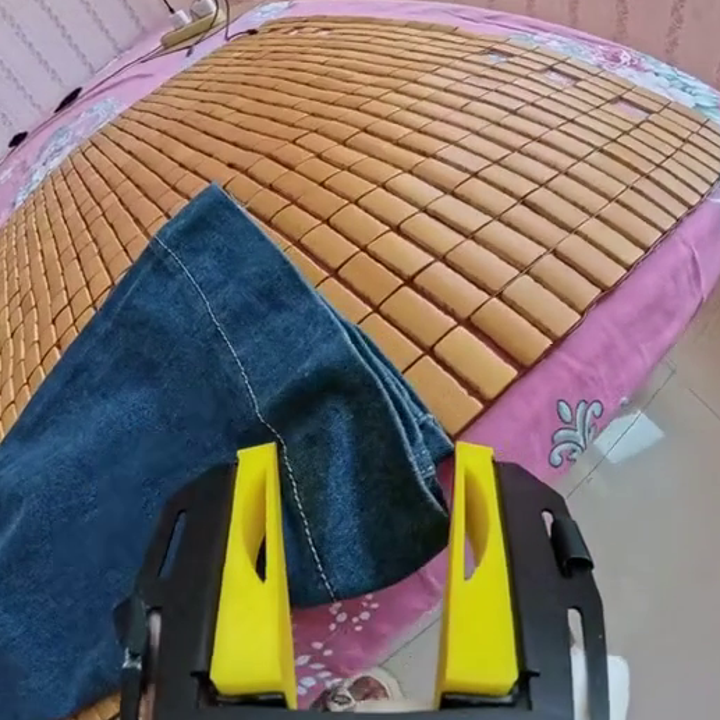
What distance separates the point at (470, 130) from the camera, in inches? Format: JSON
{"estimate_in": 11.6}
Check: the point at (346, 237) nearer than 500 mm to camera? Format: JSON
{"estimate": true}
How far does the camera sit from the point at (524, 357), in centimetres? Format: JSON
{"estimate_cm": 18.6}
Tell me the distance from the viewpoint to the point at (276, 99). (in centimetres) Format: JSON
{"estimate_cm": 41.0}
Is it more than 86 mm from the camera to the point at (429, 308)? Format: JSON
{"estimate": true}
